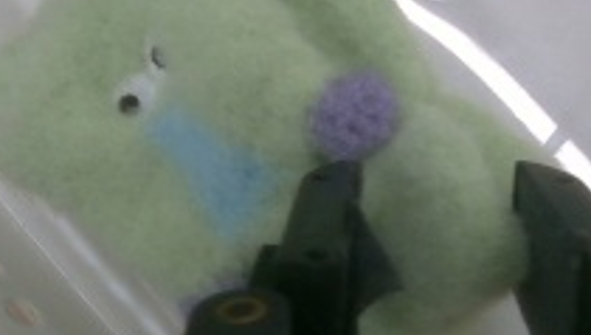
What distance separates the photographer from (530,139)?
0.151 m

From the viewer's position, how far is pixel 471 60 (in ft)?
0.515

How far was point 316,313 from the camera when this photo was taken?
7.5 cm

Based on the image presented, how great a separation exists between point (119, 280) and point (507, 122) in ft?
0.365

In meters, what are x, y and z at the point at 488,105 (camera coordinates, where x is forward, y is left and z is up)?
(0.154, -0.050, 0.016)

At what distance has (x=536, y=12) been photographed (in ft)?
0.506

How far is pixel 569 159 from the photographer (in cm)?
14.8

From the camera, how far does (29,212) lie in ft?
0.591

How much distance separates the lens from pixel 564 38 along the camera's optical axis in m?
0.152

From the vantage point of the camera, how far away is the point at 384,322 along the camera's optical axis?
11.7 cm

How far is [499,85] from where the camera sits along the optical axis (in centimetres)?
15.4

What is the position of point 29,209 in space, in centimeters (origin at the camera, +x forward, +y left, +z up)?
(18.0, 7.2, -1.2)

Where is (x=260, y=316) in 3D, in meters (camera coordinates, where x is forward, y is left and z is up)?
(0.070, 0.004, -0.017)
